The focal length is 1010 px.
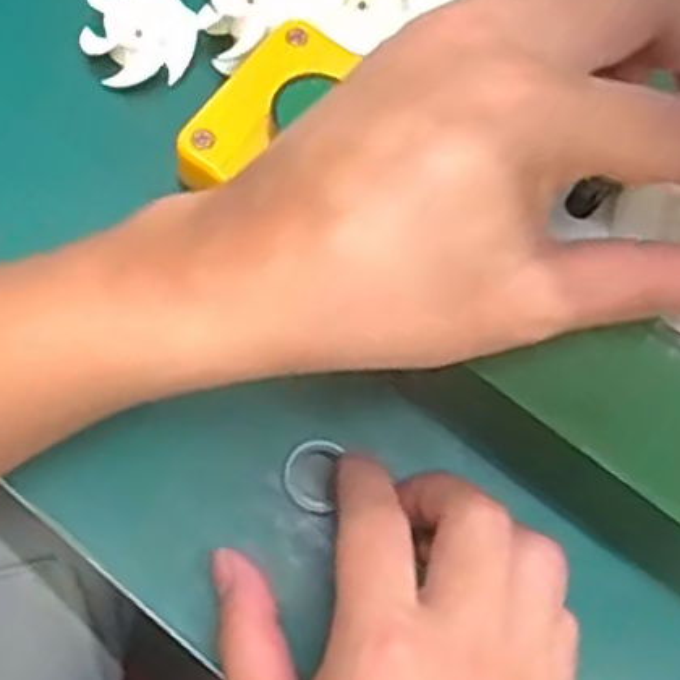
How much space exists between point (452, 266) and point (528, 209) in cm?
2.0

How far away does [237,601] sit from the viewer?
1.042ft

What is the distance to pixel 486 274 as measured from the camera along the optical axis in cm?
23.0

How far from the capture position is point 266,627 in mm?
315

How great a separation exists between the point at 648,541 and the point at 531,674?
0.08 m

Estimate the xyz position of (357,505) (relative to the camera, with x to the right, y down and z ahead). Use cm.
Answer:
(0.4, 5.0, 31.5)

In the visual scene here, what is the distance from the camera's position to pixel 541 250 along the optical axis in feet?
0.78

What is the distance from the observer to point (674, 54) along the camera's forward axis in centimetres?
25.3

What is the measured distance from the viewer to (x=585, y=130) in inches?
8.52

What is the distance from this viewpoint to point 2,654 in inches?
19.35

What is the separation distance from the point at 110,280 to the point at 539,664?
164mm

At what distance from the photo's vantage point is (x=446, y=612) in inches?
11.39

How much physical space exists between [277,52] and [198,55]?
2.13 inches

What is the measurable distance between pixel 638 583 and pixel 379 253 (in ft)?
0.61

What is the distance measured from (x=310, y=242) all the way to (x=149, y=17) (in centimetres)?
19.8

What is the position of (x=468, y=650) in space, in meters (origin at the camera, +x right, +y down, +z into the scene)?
(0.034, 0.083, 0.287)

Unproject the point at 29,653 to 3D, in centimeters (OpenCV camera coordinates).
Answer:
(-15.5, 15.6, 49.9)

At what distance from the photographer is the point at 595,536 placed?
1.174 ft
